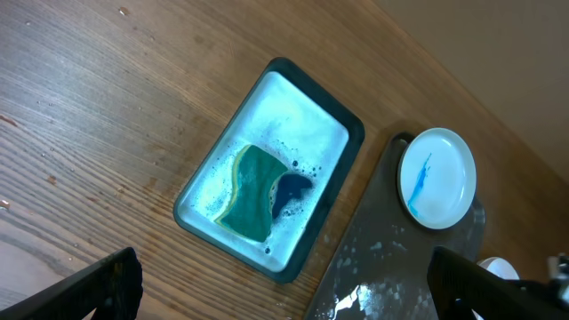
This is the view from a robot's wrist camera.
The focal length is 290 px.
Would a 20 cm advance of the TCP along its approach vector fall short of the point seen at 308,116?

yep

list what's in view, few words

wooden table, dark-rimmed tray, green and yellow sponge, dark blue item, white plate, dark wet tray, black gripper fingers

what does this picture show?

A wrist camera view of a wooden table with a dark-rimmed tray holding a green and yellow sponge, next to a wet dark tray with a white plate that has a blue smear on it.

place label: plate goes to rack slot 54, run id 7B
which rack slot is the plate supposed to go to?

The plate goes to rack slot 54.

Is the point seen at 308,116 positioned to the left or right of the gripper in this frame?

right

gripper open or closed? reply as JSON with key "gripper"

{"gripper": "open"}

